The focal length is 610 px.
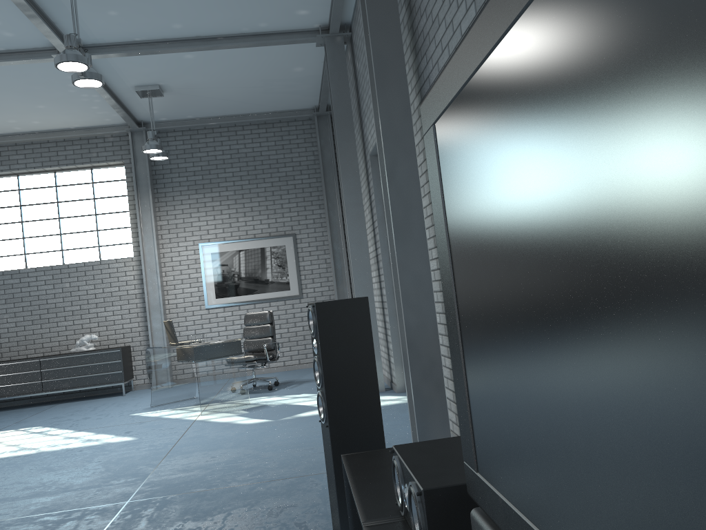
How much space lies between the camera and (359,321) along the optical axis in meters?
2.66

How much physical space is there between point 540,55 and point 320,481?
3.31 metres

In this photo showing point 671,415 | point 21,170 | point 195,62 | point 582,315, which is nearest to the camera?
point 671,415

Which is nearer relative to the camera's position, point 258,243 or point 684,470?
point 684,470

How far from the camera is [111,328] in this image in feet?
30.3

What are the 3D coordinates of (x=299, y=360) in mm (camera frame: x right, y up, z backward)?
(-829, -1482, -9490)

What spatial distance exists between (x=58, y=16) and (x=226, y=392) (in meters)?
4.05

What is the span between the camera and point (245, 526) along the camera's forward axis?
2.98 meters

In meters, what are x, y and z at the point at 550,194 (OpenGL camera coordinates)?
(0.21, 0.08, -0.65)

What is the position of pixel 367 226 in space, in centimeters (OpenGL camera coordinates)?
(17, 45, -721)

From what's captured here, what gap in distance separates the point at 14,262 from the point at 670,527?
1041 cm

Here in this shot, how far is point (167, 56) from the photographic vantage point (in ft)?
23.0

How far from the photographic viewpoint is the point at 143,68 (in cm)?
725

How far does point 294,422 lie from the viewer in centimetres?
539

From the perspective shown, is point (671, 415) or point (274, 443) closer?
point (671, 415)

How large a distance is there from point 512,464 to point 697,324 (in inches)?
19.7

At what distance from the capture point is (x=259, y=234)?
955cm

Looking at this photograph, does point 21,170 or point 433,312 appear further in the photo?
point 21,170

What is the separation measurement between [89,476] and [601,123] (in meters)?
4.62

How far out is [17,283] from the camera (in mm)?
9161

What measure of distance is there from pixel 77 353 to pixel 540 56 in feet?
30.0

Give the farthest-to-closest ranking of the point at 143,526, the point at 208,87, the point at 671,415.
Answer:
the point at 208,87, the point at 143,526, the point at 671,415

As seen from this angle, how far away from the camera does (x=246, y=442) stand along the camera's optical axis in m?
4.84
